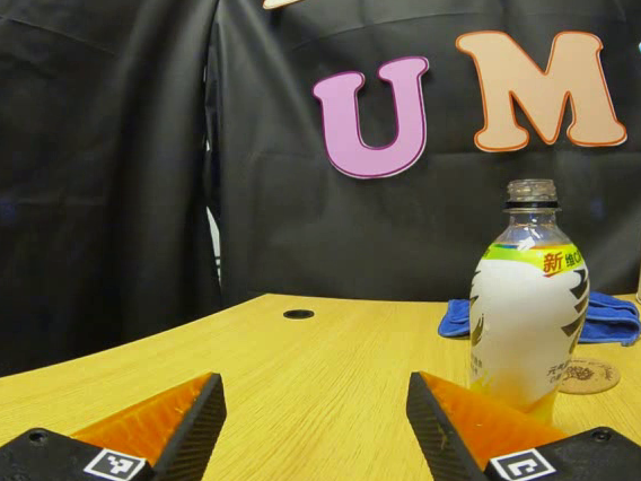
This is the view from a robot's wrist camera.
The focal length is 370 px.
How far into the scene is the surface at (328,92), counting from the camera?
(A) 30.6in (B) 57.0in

A

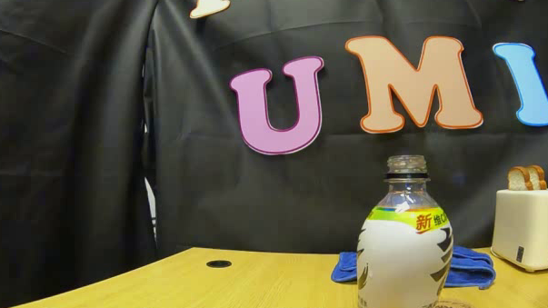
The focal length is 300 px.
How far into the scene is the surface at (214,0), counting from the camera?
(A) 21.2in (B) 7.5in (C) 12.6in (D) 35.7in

D

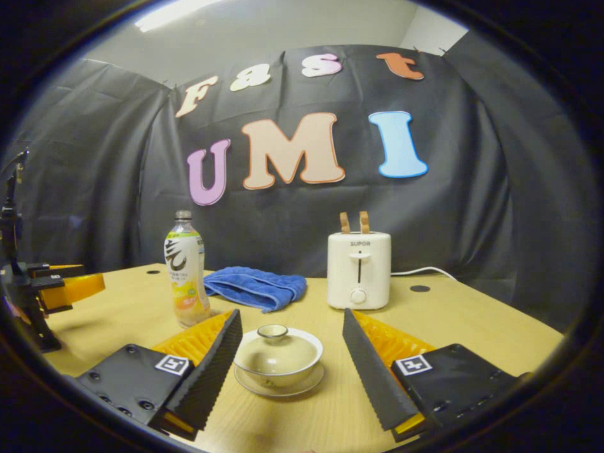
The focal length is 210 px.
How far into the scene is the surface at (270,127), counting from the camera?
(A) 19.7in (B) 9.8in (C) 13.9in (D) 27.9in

D

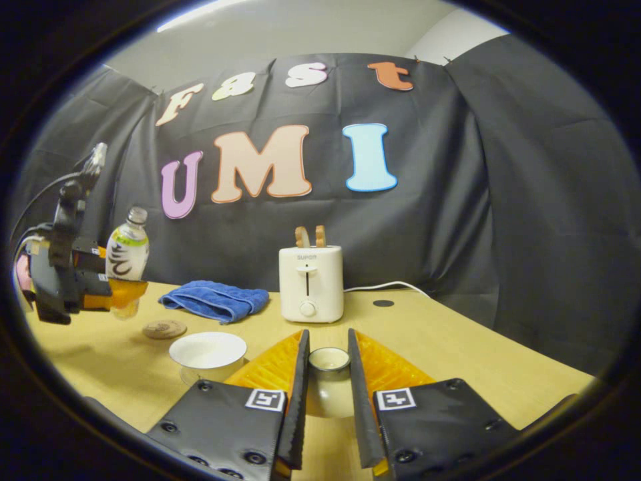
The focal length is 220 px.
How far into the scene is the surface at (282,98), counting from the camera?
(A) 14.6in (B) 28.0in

B

